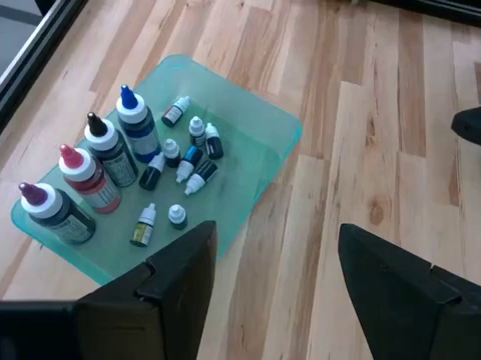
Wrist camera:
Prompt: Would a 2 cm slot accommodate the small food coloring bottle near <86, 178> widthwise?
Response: no

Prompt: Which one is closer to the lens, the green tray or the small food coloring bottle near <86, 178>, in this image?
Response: the small food coloring bottle

